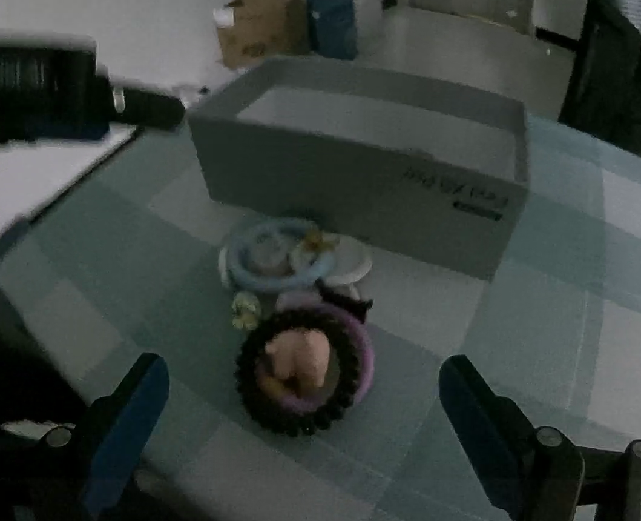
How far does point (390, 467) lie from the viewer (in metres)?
0.13

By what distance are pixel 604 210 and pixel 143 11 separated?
115.7 cm

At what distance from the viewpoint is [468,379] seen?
0.303 feet

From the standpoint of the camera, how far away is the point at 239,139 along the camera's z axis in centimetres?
18.5

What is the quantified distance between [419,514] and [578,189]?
0.24m

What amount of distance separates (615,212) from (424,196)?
0.578 ft

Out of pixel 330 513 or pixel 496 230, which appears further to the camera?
pixel 496 230

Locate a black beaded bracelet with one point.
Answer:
(296, 419)

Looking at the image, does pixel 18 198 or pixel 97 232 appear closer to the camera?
pixel 97 232

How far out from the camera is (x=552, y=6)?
1.54m

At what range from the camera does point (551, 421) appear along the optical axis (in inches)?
5.13

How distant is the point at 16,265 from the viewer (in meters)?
0.20

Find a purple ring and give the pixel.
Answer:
[366, 356]

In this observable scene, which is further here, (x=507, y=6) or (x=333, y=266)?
(x=507, y=6)

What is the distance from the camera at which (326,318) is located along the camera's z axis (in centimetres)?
15.0

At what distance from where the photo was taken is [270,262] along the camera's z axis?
181 mm

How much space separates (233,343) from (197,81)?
120.2cm

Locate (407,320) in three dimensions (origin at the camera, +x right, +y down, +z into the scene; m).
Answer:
(0.041, 0.028, 0.171)

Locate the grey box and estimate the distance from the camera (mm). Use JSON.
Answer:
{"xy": [355, 186], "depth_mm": 176}

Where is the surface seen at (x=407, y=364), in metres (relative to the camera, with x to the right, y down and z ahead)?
(0.038, 0.045, 0.156)
